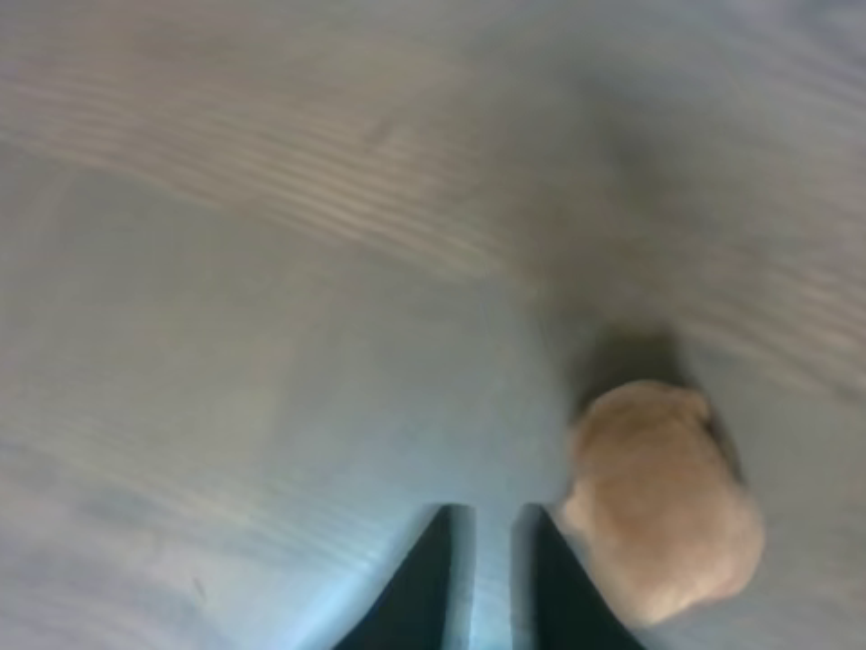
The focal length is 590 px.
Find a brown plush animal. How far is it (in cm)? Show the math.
Pixel: (663, 513)
Opposite edges: (581, 535), (730, 466)
Apparent size = sqrt((730 - 581)^2 + (535 - 466)^2) = 164 px
Actual size ≈ 7.5 cm
Depth = focal length * actual size / apparent size = 590 * 7.5 / 164 = 27.0 cm
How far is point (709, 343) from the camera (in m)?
0.35
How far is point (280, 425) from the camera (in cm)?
34.5
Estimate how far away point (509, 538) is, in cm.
33.0
